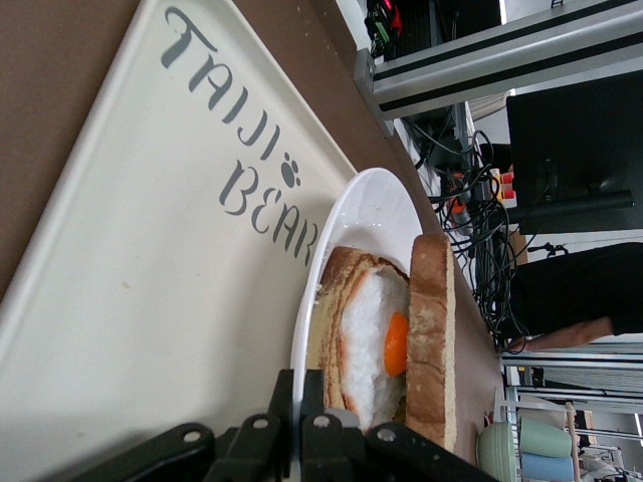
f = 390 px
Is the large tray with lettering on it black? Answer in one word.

No

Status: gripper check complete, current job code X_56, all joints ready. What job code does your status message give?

Job code X_56

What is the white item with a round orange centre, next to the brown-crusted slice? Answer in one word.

Egg

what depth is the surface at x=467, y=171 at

The depth is 62.3 cm.

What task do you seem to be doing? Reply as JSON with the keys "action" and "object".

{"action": "gripping", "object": "white dish holding a sandwich"}

